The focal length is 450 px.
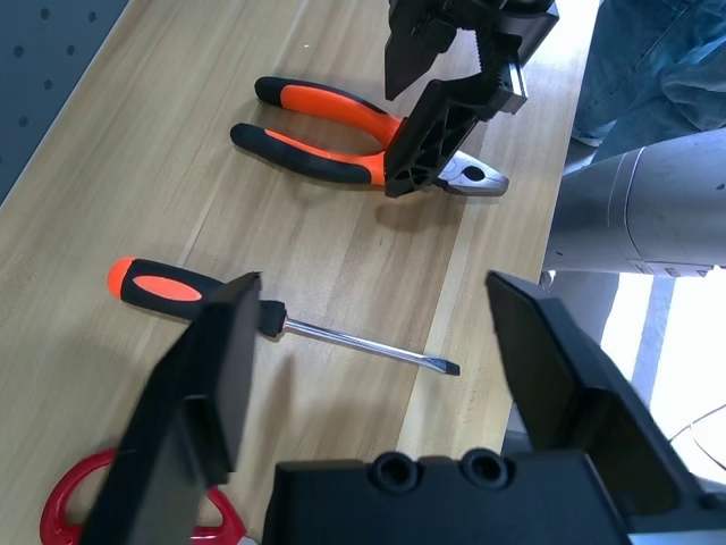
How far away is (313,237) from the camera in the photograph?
260 mm

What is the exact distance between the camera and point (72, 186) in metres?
0.258

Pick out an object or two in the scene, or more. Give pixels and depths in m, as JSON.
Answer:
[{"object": "scissors", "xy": [68, 517], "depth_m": 0.216}]

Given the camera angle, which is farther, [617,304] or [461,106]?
[617,304]

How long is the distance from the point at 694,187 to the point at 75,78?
40.5cm

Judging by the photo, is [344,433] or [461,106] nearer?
[461,106]

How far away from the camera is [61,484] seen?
21.3 centimetres

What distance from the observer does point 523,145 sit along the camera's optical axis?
282 mm

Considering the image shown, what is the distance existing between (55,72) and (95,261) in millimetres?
106

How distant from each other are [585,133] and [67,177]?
115.7cm

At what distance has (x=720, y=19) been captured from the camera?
738 millimetres

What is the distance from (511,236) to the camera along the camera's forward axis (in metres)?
0.265

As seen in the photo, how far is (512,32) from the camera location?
17.3 centimetres

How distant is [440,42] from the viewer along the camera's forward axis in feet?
0.635

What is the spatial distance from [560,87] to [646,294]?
0.963 metres

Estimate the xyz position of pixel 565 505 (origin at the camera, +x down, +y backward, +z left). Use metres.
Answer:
(0.030, -0.059, -0.027)

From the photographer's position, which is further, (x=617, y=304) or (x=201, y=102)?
(x=617, y=304)

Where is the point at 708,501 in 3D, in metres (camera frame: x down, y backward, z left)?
(0.033, -0.065, -0.051)
